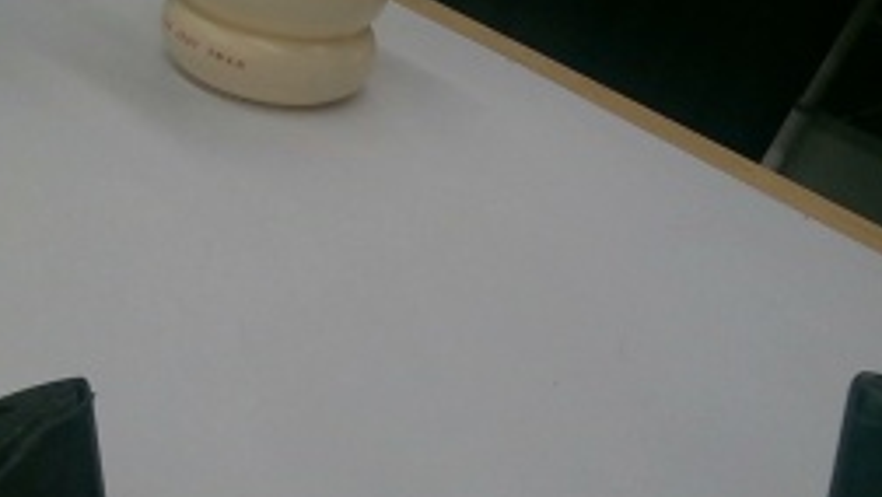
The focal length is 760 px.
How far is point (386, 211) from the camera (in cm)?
30.7
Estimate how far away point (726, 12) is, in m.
1.620
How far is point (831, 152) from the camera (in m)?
1.546
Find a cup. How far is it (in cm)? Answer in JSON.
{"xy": [278, 15], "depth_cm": 32.1}
